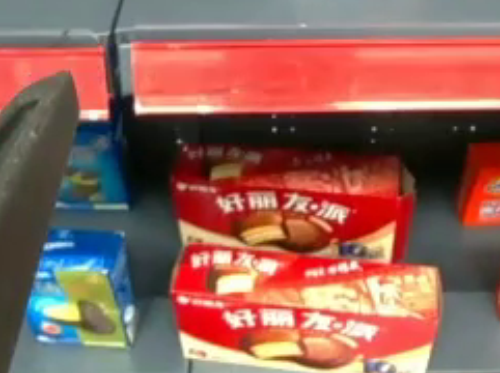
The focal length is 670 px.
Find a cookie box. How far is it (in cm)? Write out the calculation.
Location: (281, 311)
Endpoints: (172, 301), (437, 327)
Apparent size = sqrt((437 - 172)**2 + (327 - 301)**2) = 266 px
Physical size ~ 23.9 cm
Distance = focal length * physical size / apparent size = 670 * 23.9 / 266 = 60.2 cm
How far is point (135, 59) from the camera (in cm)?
37.7
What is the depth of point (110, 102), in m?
0.39
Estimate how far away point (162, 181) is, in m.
0.83
